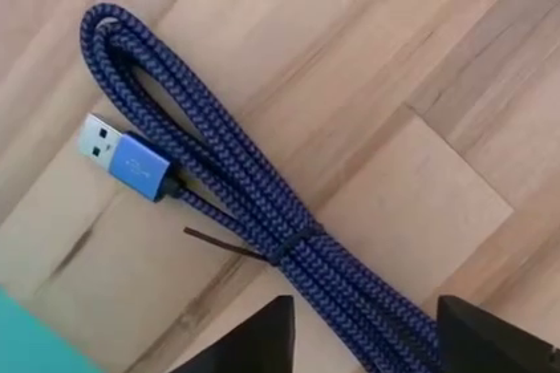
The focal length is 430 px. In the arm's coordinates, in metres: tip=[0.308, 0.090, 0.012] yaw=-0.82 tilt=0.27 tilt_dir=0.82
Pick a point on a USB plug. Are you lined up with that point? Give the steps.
USB plug: at (118, 150)
Going straight down, the gripper lands at: (365, 302)
Offset right in the image ~ -0.072 m
Offset up in the image ~ 0.045 m
Image right, in the arm's axes = (cos(yaw), sin(yaw)) = (cos(-0.82), sin(-0.82)) = (0.682, -0.731)
Image up, in the arm's axes = (-sin(yaw), cos(yaw)) = (0.731, 0.682)
Move = offset right * image right + offset up * image up = -0.072 * (0.682, -0.731) + 0.045 * (0.731, 0.682) = (-0.016, 0.083) m
Target = tip + move = (0.308, 0.090) + (-0.016, 0.083) = (0.292, 0.173) m
Distance to move = sqrt((-0.016)**2 + 0.083**2) = 0.085 m
Lined up (within 0.02 m)? 0.085 >= 0.02, so no
